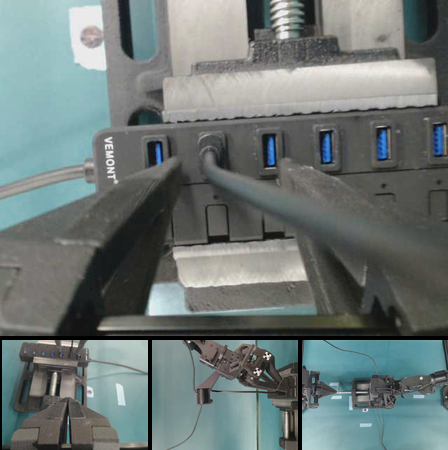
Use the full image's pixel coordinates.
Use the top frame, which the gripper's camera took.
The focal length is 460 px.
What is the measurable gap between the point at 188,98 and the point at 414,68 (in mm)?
83

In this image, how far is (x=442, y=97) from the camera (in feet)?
0.687

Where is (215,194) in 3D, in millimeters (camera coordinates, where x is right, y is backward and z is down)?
(-2, -167, 8)

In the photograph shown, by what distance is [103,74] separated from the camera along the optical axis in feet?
0.711

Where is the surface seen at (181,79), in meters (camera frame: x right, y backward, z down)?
(-0.015, -0.164, -0.034)

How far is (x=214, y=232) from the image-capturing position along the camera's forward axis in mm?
167

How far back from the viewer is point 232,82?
0.540ft

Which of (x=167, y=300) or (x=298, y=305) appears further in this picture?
(x=167, y=300)

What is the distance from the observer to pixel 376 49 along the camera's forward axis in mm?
170

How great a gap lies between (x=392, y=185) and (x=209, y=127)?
0.230 feet

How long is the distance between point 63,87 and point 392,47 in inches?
5.90

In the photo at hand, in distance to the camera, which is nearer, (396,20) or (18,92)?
(396,20)

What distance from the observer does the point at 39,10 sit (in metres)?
0.214

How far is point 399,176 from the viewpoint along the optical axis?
0.547 ft

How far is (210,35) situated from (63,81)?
0.078m

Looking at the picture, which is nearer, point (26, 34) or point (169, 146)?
point (169, 146)

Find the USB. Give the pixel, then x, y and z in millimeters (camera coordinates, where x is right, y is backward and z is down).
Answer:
[211, 148], at (-3, -159, -9)

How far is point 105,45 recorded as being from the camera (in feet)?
0.679
